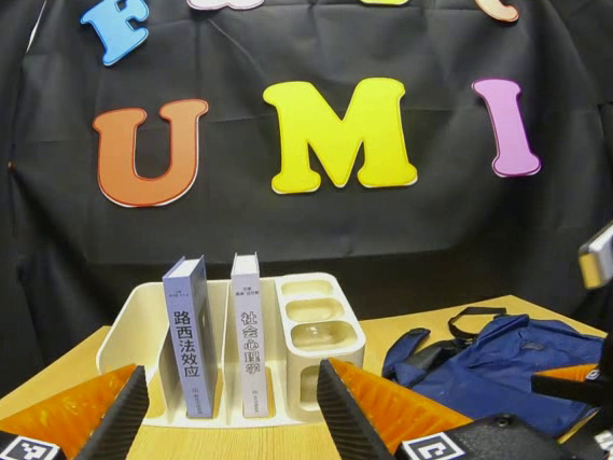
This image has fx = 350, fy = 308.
Q1. checking depth order, pixel x=45, y=248 or pixel x=141, y=349 nearer the camera?
[1] pixel x=45, y=248
[2] pixel x=141, y=349
A1. 2

Q2. camera-to-pixel x=206, y=410 minus camera-to-pixel x=346, y=424?
[1] 14 cm
[2] 57 cm
[3] 29 cm
A2. 3

Q3. Estimate how far from the lens pixel x=411, y=242 is.
[1] 364 cm
[2] 78 cm
[3] 169 cm
A3. 2

Q4. Pixel x=346, y=424 to pixel x=391, y=268, how far?
[1] 70 cm
[2] 17 cm
[3] 35 cm
A4. 1

Q5. What distance is there between pixel x=77, y=204 and pixel x=206, y=410?
[1] 98 cm
[2] 43 cm
[3] 29 cm
[4] 65 cm
A5. 4

